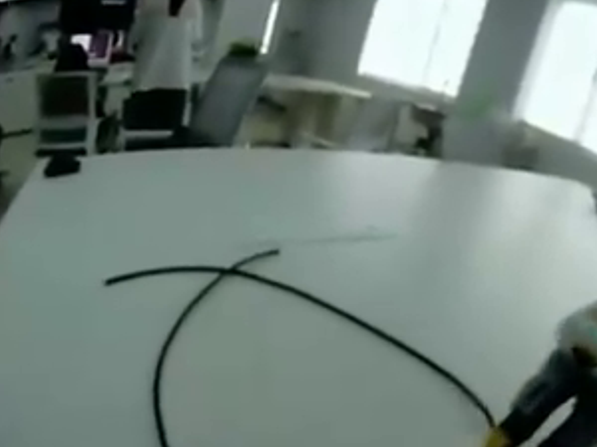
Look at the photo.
1. Less than 66 centimeters from the camera: is that where pixel [249, 66] is? Answer yes or no.
No
2. Need the farther of pixel [476, 211] and pixel [106, 124] from the camera.
I'd go with pixel [106, 124].
3. Do you think pixel [373, 140] or pixel [482, 378] is closer to the camera?
Pixel [482, 378] is closest.
4. Which is nearer to us in this shot, pixel [339, 227] or pixel [357, 26]?
Should be pixel [339, 227].
5. What is the direct line distance between pixel [476, 211] and pixel [357, 26]? Answer in centimeters.
I get 417 centimeters.
